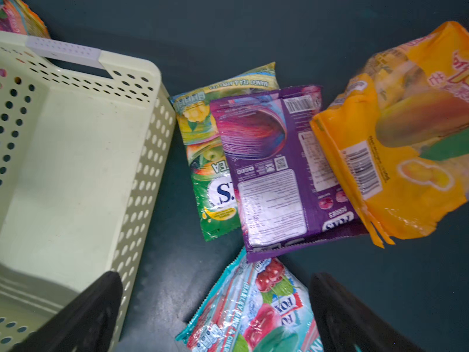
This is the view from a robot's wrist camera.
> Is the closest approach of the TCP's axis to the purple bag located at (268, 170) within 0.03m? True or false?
False
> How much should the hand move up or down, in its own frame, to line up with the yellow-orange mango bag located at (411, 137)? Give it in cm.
up 3.2
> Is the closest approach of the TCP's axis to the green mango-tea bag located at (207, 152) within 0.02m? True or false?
True
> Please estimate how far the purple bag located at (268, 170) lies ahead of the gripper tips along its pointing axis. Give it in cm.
12.7
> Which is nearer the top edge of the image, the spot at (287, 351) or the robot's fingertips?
The robot's fingertips
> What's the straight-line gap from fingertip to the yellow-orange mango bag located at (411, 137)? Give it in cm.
22.3
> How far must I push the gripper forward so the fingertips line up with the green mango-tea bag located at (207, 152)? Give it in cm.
15.8
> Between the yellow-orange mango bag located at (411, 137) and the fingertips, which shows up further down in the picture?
The fingertips
